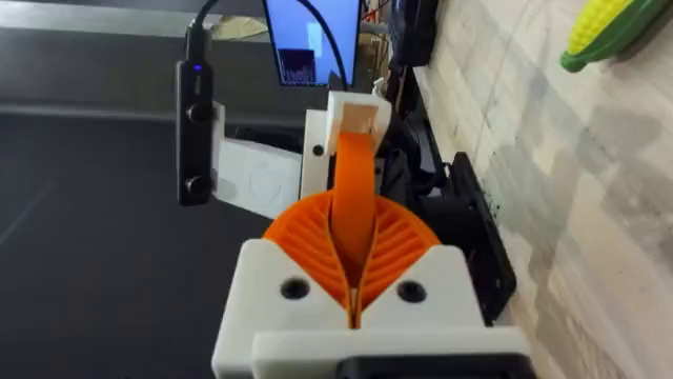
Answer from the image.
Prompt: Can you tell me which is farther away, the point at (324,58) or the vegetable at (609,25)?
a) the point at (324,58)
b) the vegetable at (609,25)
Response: a

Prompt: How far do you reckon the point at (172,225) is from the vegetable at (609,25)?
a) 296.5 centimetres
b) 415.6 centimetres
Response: a

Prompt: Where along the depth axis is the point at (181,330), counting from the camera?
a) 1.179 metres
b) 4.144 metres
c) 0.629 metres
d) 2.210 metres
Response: d

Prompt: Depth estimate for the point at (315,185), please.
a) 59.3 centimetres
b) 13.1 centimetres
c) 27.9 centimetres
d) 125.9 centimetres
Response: c

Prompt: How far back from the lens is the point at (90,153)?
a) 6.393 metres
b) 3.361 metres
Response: b

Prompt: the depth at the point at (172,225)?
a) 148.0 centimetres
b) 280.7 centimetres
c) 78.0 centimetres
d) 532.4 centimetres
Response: b

